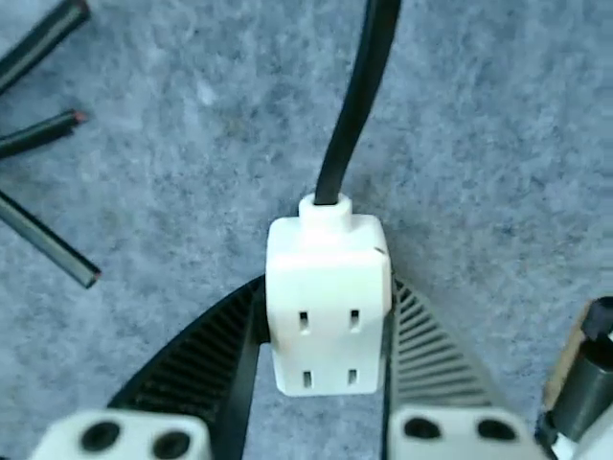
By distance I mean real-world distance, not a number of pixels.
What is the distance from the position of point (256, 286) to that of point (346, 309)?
2.8 cm

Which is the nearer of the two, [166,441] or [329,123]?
[166,441]

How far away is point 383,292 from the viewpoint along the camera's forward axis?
104 mm

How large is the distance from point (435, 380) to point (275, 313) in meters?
0.04

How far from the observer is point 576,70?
0.10 m

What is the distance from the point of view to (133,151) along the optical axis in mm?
106

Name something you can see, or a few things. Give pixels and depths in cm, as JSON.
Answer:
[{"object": "outlet socket", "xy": [327, 307], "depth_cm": 10.6}]

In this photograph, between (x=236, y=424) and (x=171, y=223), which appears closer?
(x=236, y=424)

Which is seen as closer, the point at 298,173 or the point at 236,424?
the point at 236,424

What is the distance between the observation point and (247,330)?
105 mm

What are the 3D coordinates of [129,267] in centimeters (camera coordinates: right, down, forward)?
(-4.8, 1.0, 11.9)

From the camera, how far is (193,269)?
120 millimetres

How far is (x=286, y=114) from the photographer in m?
0.10

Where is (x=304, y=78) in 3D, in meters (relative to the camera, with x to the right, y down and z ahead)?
(0.000, -0.035, 0.101)

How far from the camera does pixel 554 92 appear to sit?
0.351 ft

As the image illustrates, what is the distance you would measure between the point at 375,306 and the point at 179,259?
0.05 m

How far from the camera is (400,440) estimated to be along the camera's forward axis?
0.07 m

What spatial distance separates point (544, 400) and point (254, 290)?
113 millimetres
